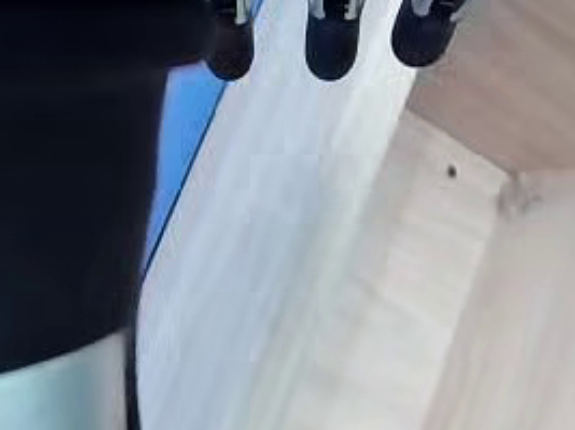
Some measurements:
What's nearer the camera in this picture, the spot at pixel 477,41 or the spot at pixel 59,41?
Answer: spot at pixel 59,41
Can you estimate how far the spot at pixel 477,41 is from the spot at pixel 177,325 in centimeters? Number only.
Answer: 28.5
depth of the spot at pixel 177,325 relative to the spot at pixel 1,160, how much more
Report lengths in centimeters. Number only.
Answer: 18.8
